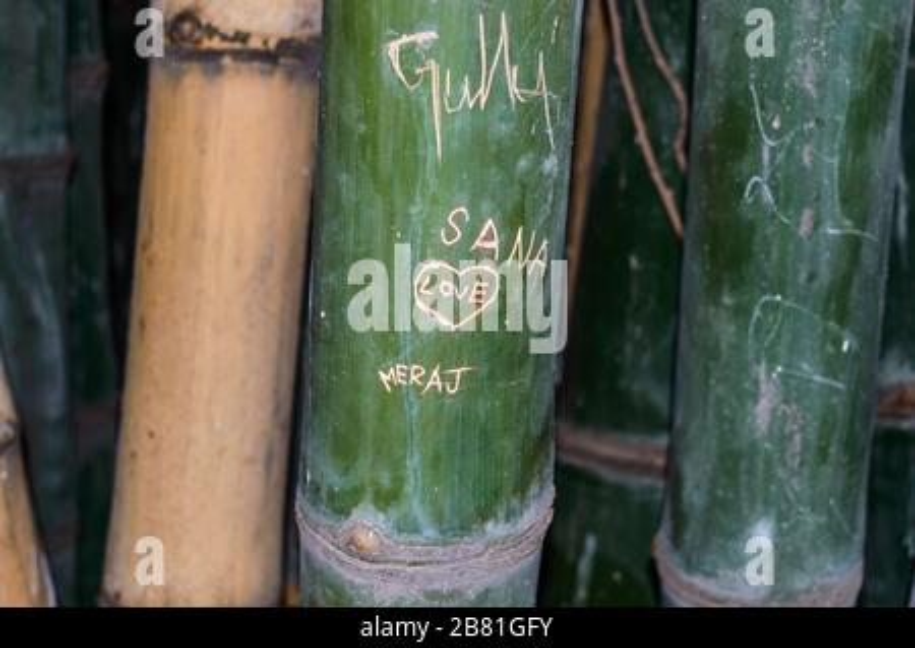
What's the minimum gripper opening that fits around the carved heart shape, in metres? 0.037
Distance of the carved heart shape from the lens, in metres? 0.997
